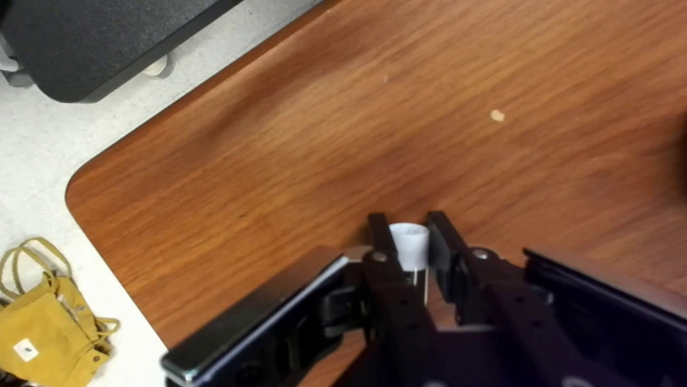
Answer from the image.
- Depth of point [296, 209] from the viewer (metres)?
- 0.176 metres.
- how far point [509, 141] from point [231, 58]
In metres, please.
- 0.875 metres.
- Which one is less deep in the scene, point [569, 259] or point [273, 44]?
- Point [569, 259].
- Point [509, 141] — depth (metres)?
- 0.163 metres.
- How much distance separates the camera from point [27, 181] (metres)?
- 1.013 metres.
